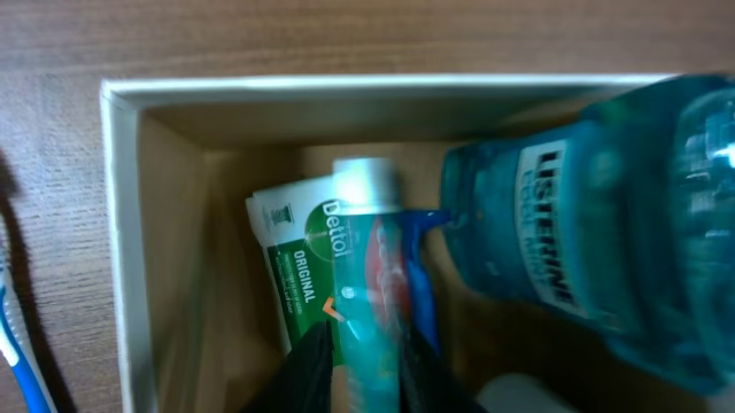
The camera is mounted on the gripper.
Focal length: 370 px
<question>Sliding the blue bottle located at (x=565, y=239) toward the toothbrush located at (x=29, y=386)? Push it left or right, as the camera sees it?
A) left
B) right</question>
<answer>A</answer>
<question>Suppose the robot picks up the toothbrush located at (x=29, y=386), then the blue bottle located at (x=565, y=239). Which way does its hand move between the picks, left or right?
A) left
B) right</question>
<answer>B</answer>
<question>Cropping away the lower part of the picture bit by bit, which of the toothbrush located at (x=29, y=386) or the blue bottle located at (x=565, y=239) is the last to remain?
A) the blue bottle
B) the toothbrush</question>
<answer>A</answer>
